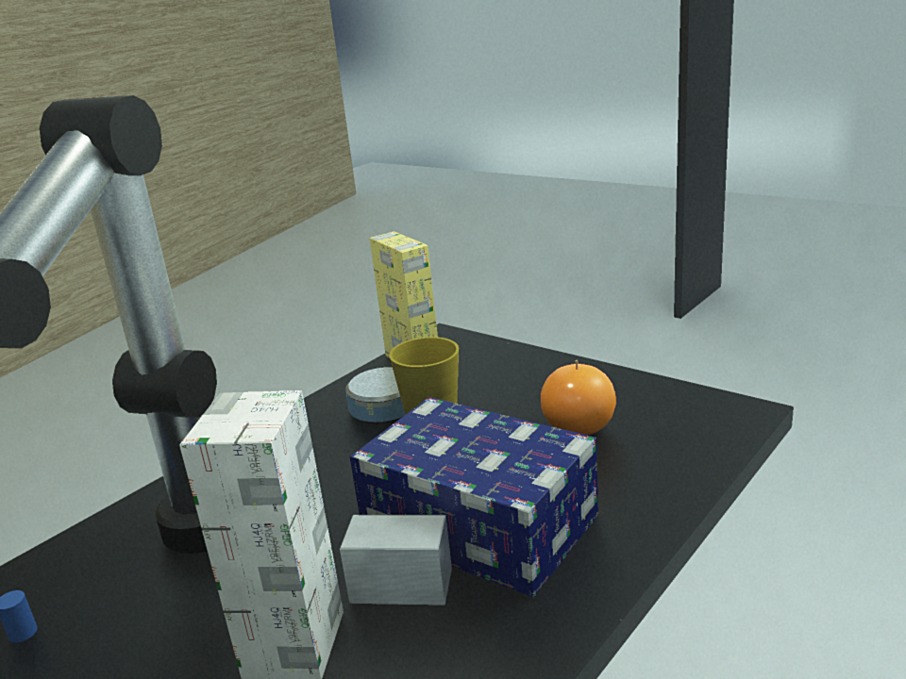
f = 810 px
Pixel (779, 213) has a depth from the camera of 4.63 metres.
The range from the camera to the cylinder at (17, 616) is 0.66 metres.
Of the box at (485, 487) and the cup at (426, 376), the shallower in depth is the box.
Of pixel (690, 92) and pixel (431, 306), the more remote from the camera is pixel (690, 92).
